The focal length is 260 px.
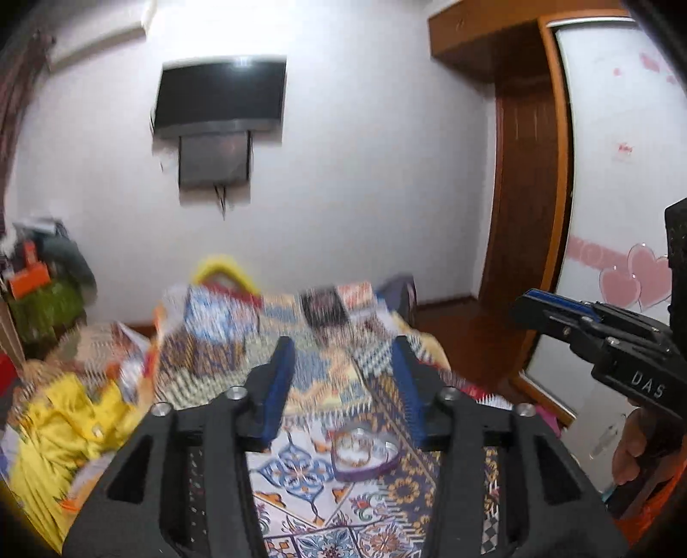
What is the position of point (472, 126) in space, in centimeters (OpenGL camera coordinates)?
(104.5, 122.9, -172.5)

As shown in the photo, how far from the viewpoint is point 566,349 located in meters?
0.867

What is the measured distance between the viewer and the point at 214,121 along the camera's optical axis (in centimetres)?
108.0

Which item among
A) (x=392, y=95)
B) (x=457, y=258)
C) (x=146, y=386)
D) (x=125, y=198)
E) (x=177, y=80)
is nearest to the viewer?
(x=146, y=386)

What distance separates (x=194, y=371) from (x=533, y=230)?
82.49 inches

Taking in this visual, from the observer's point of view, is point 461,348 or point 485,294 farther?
point 485,294

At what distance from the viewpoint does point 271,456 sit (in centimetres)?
29.5

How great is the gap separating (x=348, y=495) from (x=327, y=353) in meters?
0.332

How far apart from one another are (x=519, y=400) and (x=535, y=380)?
0.140 metres

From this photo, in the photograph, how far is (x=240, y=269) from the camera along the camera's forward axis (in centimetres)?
146.6

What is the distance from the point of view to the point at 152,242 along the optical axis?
1.210 m

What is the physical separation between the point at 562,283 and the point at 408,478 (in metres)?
1.165

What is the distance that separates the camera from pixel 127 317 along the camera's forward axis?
4.100ft

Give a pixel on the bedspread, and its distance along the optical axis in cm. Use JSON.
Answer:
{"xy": [301, 481], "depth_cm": 26.7}

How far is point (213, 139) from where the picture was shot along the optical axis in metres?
1.112

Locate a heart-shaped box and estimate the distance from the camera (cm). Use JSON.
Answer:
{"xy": [364, 453], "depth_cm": 31.1}

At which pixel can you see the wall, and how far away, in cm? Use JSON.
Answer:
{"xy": [365, 172], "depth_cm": 155.3}

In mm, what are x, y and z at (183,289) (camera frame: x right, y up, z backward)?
(-485, -39, -691)

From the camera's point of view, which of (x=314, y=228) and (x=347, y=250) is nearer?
(x=314, y=228)

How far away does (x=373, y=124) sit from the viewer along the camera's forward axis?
1463mm
